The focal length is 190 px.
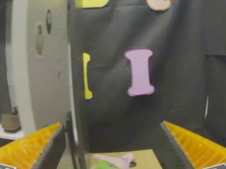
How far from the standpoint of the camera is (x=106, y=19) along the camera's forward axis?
1077mm

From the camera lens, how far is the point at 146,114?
3.883ft

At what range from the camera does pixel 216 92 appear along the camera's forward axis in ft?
3.421

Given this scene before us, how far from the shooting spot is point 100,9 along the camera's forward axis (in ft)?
3.460

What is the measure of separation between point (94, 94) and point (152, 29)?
57.9cm

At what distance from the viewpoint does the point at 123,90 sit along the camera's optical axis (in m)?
1.146

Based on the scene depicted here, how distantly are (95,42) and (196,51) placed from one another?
0.643m

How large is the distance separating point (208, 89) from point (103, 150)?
824 millimetres

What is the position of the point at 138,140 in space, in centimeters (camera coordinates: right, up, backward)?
(16.6, -43.7, -122.1)

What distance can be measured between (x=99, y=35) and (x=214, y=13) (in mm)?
722

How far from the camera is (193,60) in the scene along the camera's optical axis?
44.11 inches

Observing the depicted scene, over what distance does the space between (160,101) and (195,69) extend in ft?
1.041

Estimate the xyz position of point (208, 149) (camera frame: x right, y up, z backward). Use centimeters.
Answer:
(6.2, -5.1, -10.8)

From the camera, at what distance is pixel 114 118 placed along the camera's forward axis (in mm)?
1178

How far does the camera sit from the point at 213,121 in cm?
108.5

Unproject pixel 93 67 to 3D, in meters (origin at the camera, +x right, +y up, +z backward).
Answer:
(-0.114, 0.113, -1.121)

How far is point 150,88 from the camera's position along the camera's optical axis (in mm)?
1138

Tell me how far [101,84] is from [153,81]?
0.317m
